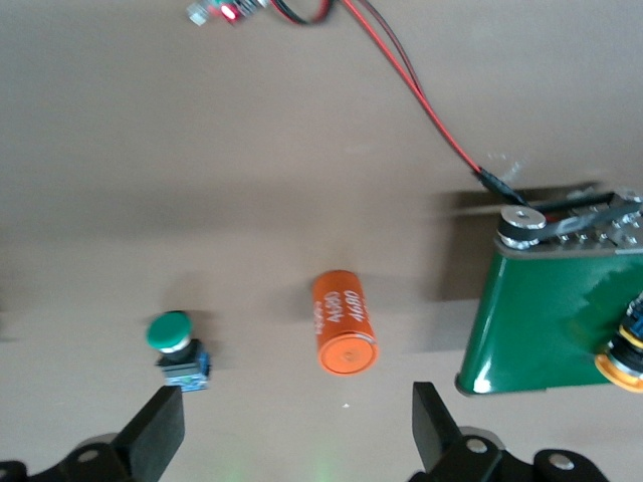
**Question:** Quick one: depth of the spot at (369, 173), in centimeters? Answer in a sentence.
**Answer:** From the lens, the spot at (369, 173) is about 29.5 centimeters away.

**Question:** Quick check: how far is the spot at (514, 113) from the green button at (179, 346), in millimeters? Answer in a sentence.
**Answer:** The actual distance between the spot at (514, 113) and the green button at (179, 346) is close to 325 millimeters.

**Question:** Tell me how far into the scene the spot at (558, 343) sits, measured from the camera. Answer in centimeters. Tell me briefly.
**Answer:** The spot at (558, 343) sits 31.8 centimeters from the camera.

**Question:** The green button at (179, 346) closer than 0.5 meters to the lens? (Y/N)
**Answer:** Y.

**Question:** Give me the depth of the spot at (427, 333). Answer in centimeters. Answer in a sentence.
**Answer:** From where the picture was taken, the spot at (427, 333) is about 39.8 centimeters away.

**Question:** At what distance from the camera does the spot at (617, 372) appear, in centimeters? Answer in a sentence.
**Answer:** The z-distance from the camera to the spot at (617, 372) is 31.8 centimeters.

